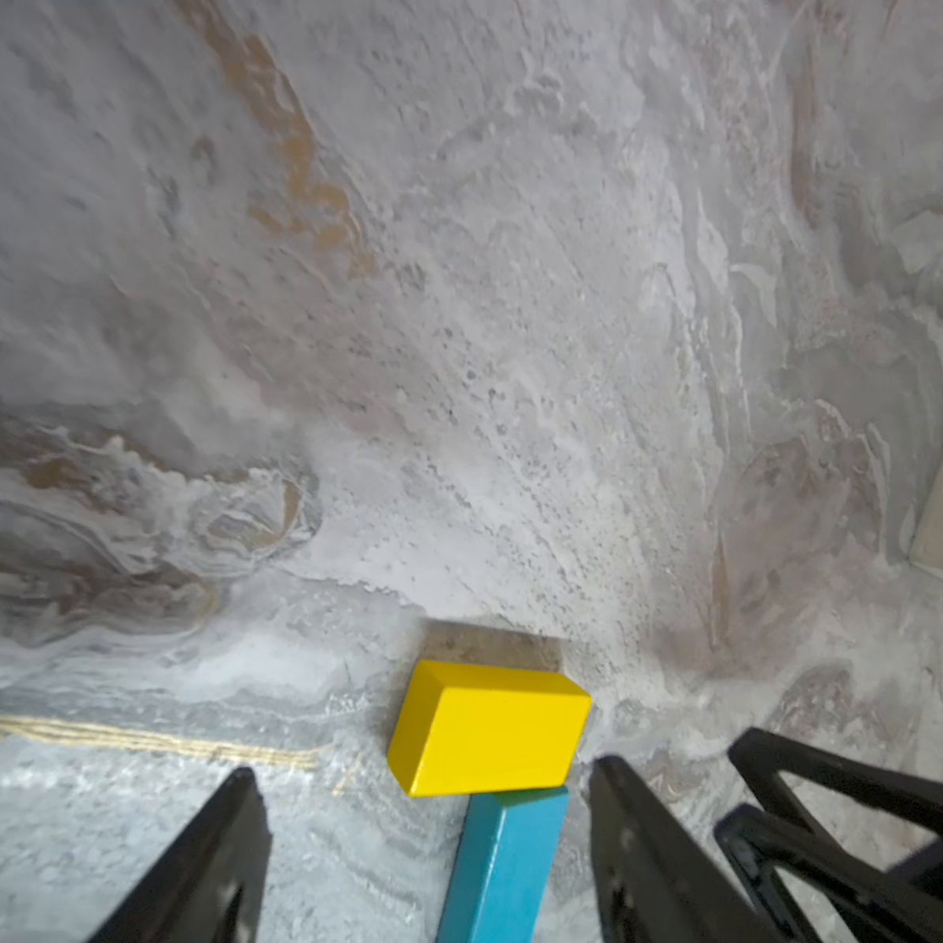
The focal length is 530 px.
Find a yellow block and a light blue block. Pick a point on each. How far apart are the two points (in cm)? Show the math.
Yellow block: pixel (491, 724), depth ≈ 14.7 cm
Light blue block: pixel (512, 827), depth ≈ 16.2 cm
Gap in the image plane ≈ 3.7 cm
Depth gap = 16.2 - 14.7 = 1.5 cm
Distance = √(gap in the image plane² + depth gap²) = √(3.7² + 1.5²) = 4.0 cm
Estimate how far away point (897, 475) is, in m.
0.283
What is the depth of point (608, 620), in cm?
18.7
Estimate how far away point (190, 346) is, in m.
0.104
